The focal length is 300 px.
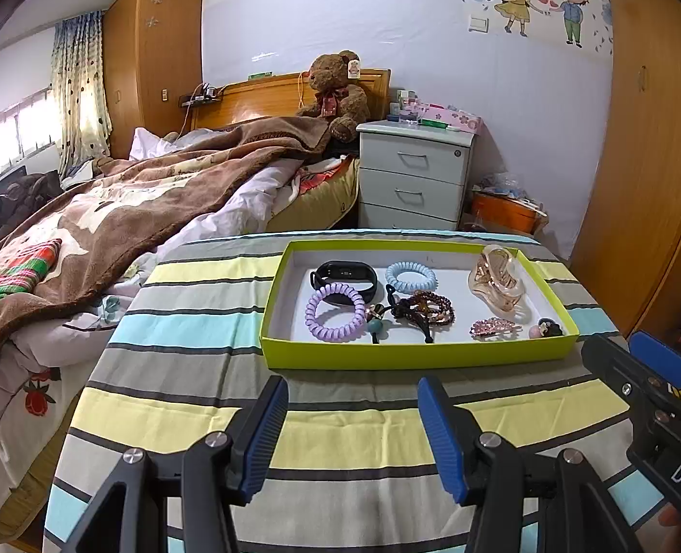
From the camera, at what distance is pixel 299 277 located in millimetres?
318

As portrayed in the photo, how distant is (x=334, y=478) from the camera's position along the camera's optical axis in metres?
0.149

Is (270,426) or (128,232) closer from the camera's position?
(270,426)

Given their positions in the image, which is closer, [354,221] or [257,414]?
[257,414]

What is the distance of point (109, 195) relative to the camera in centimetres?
91.3

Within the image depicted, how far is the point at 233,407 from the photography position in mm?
189

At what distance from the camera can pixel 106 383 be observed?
0.194 metres

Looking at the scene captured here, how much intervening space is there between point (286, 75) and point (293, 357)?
5.543ft

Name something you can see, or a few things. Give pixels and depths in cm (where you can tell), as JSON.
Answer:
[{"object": "striped tablecloth", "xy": [347, 436], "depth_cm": 17.4}, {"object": "bed", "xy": [91, 224]}, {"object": "lime-green tray", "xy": [414, 354], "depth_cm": 20.5}]

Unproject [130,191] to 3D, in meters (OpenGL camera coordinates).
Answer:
(-0.777, 0.335, -0.871)

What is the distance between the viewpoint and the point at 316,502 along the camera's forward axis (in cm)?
13.6

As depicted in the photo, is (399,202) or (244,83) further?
(244,83)

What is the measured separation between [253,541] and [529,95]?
1573mm

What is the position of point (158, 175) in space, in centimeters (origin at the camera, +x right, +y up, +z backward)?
(-77.0, 44.8, -104.2)

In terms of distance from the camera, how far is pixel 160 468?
6.1cm

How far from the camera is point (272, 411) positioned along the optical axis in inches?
3.62

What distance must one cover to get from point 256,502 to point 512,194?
1.382 m

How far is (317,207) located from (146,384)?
31.74 inches
